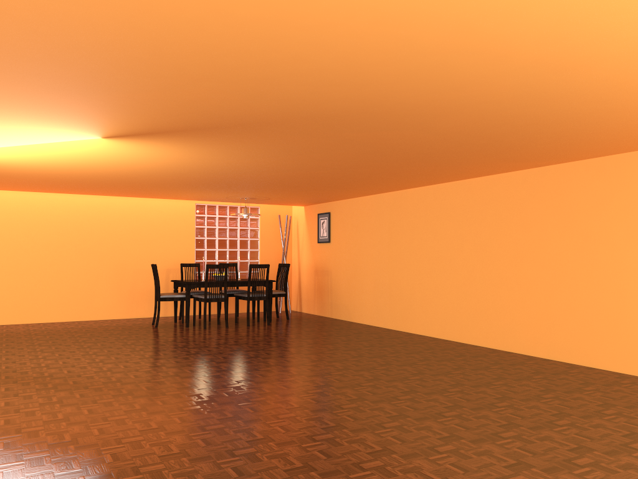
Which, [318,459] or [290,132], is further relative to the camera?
[290,132]

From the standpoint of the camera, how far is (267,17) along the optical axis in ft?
6.20

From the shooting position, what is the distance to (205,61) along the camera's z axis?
2.31 metres

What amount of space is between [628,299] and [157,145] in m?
3.76

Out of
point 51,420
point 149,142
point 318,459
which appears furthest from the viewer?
point 149,142

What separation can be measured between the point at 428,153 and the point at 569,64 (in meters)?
2.03

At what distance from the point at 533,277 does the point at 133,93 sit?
383 centimetres

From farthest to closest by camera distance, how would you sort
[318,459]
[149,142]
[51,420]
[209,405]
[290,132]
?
[149,142], [290,132], [209,405], [51,420], [318,459]

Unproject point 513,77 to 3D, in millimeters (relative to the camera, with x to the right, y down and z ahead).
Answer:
(881, -735, 2501)

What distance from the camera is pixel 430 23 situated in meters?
1.93

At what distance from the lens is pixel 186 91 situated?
2.73 meters

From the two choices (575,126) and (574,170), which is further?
(574,170)

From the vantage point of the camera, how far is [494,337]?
543cm

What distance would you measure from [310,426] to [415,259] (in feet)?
12.6

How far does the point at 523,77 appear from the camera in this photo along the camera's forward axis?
8.21 feet

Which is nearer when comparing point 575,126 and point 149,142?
point 575,126

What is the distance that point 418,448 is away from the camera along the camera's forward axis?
2603 millimetres

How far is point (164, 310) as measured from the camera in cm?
824

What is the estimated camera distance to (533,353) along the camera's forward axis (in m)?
5.02

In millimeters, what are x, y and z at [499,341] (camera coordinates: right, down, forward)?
(1754, 991, 5373)

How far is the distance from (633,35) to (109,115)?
2.64m

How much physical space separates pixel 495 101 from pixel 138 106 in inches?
75.4

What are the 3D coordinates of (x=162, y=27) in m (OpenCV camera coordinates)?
(-0.56, -0.76, 1.97)
